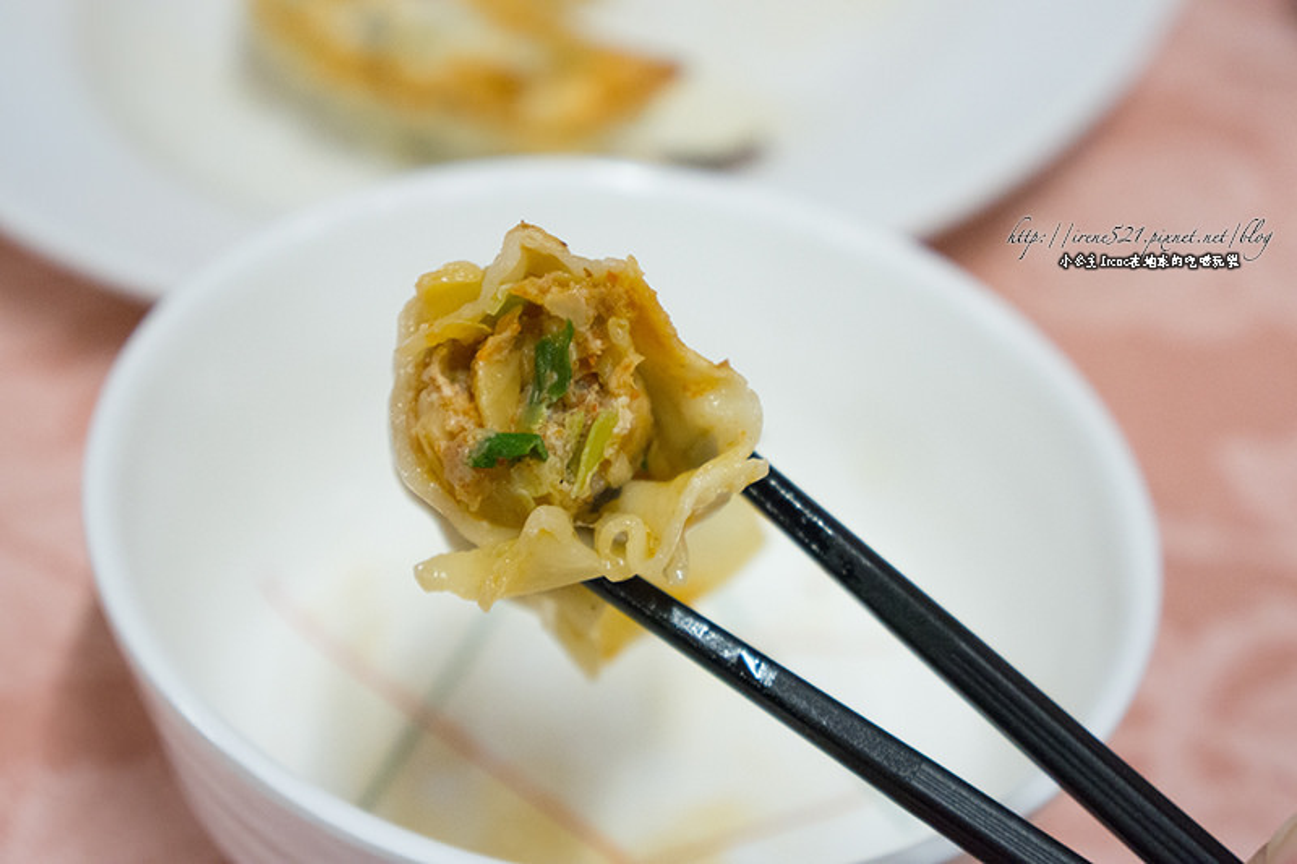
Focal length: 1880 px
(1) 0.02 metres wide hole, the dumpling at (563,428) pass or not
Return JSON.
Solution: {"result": false}
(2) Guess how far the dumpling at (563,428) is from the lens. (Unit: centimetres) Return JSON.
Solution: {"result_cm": 19}
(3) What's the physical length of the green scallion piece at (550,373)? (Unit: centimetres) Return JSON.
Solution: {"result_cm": 1}
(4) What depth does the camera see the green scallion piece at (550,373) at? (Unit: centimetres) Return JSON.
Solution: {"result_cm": 19}
